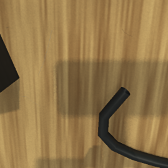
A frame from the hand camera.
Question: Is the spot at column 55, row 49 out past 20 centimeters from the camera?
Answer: no

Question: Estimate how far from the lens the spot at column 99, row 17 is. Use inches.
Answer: I'd estimate 3.8 inches.

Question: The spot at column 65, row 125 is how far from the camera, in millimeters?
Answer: Close to 123 millimeters.

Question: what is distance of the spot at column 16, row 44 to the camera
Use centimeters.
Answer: 10.9 centimeters.

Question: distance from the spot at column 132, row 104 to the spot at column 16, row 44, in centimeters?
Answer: 7.1 centimeters

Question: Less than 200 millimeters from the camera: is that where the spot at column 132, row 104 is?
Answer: yes

